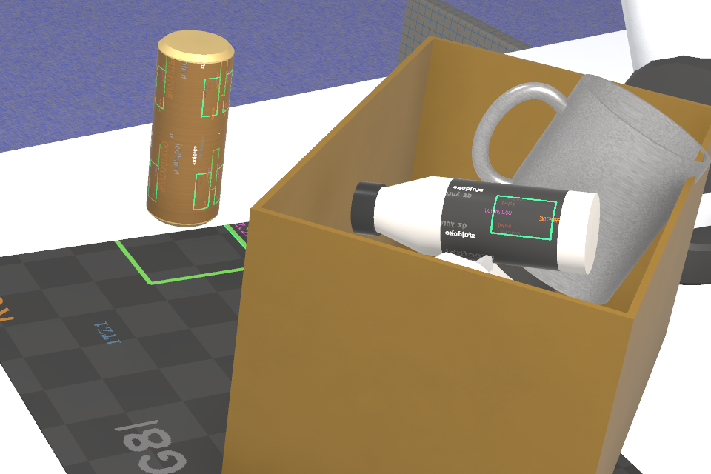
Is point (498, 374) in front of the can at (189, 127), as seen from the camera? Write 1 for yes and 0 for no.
1

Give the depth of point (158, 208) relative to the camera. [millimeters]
The camera is separated from point (158, 208) by 1123 millimeters.

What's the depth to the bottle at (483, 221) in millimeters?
The bottle at (483, 221) lies at roughly 848 millimeters from the camera.

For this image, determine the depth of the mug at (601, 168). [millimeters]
The mug at (601, 168) is at a depth of 888 millimeters.

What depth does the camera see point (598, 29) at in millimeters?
From the viewpoint of this photo, point (598, 29) is 3692 millimeters away.

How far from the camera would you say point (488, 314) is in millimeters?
The camera is separated from point (488, 314) by 771 millimeters.

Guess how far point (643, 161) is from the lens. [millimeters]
The camera is separated from point (643, 161) by 882 millimeters.

